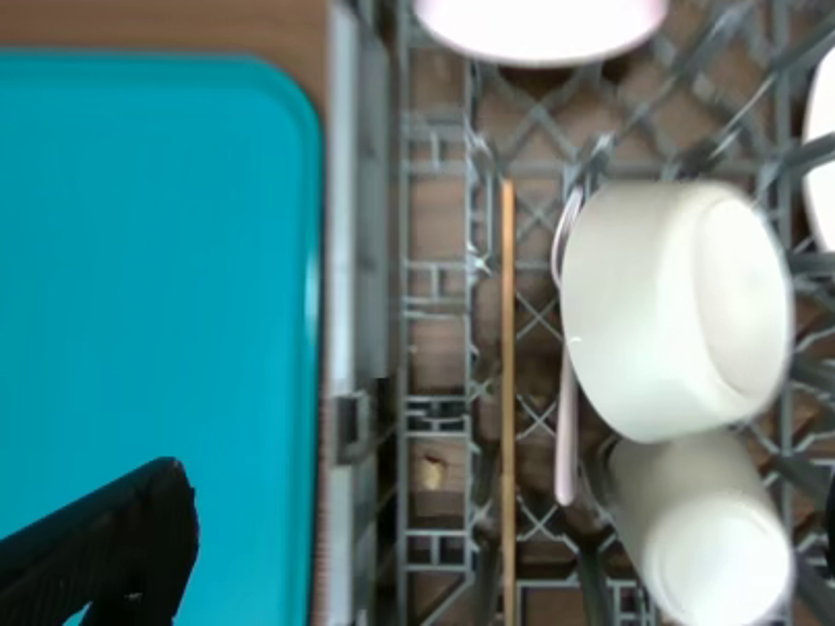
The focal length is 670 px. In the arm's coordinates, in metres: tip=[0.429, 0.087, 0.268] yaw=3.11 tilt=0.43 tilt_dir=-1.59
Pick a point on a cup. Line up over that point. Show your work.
Cup: pixel (674, 267)
Where the gripper would land: (514, 320)
Gap right in the image ≈ 0.060 m
Gap up in the image ≈ 0.030 m
Image right, in the arm's axes = (cos(yaw), sin(yaw)) = (cos(3.11), sin(3.11)) = (-1.000, 0.032)
Image up, in the arm's axes = (-sin(yaw), cos(yaw)) = (-0.032, -1.000)
Move = gap right × image right + gap up × image up = 0.060 × (-1.000, 0.032) + 0.030 × (-0.032, -1.000) = (-0.061, -0.028) m
New position = tip + move = (0.429, 0.087) + (-0.061, -0.028) = (0.368, 0.059) m
Length of the move = √((-0.061)² + (-0.028)²) = 0.067 m
Already lined up (within 0.02 m)? 0.067 ≥ 0.02, so no
